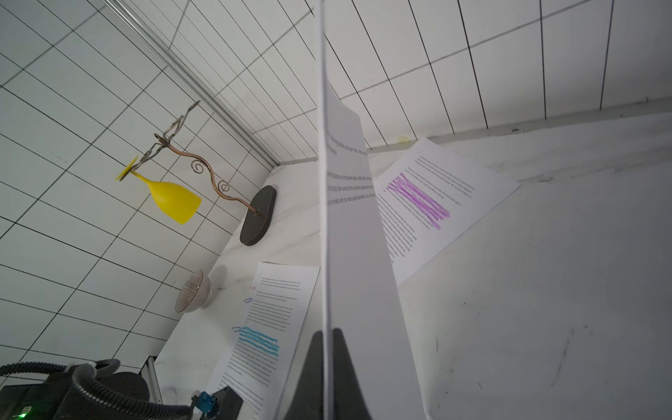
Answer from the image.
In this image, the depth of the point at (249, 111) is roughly 76.4 cm.
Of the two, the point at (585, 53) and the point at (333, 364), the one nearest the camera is the point at (333, 364).
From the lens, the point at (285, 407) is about 36.6 cm away.
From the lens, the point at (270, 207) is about 73.4 cm away.
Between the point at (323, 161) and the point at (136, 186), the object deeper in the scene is the point at (136, 186).
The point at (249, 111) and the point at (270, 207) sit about 30.0 cm from each other.
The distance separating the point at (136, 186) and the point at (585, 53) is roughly 95.8 cm.
